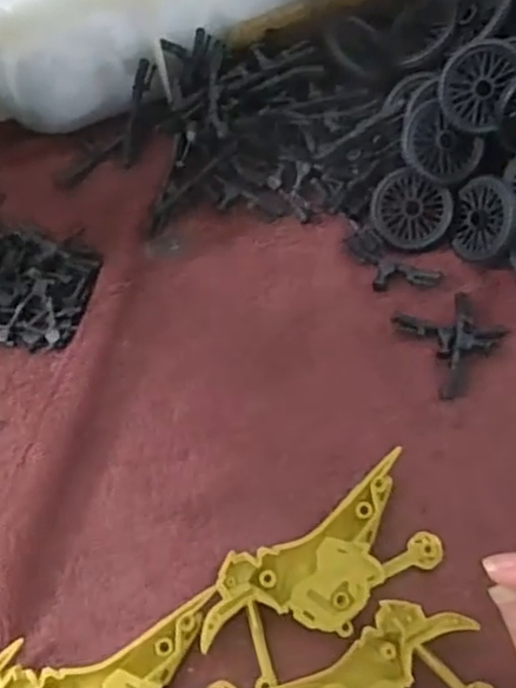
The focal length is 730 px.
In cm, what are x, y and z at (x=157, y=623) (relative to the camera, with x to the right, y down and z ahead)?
(-4.0, 11.1, 28.5)

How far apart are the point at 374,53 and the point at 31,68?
15.8cm

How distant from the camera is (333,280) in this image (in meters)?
0.34

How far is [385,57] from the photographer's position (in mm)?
350

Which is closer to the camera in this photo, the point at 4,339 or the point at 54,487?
the point at 54,487

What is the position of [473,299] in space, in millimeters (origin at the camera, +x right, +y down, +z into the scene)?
(100, -20, 333)

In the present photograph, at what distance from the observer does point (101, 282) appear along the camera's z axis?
1.096 feet

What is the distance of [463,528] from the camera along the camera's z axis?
299 millimetres

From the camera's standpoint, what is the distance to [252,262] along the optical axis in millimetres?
346

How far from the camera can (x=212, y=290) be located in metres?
0.34

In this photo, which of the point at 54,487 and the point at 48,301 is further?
the point at 48,301

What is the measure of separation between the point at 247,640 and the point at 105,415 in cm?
11.3

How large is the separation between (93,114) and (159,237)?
2.76 inches

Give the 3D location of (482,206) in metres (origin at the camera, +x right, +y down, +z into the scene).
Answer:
(0.102, -0.062, 0.329)

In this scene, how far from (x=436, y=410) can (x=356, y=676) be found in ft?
0.38

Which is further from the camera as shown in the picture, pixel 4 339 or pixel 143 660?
pixel 4 339

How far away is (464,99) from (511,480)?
169 mm

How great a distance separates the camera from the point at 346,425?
317 mm

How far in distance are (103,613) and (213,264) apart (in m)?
0.16

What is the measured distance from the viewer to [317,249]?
0.34 meters

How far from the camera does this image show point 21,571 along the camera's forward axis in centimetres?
29.4
